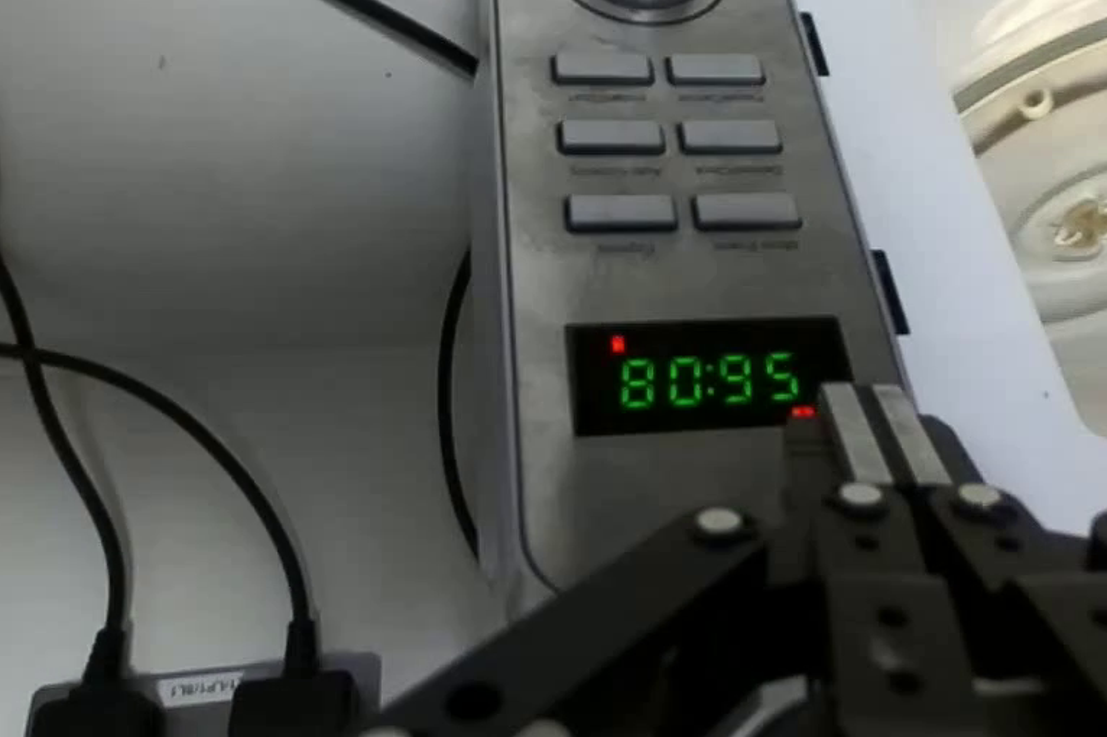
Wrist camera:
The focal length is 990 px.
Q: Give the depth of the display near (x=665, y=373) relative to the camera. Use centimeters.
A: The depth is 18.8 cm.
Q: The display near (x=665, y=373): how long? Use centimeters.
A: I'd say 5.4 cm.
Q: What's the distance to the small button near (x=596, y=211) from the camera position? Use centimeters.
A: Maybe 20.5 cm.
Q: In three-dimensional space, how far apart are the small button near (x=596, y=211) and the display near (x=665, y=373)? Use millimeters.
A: Around 40 mm.
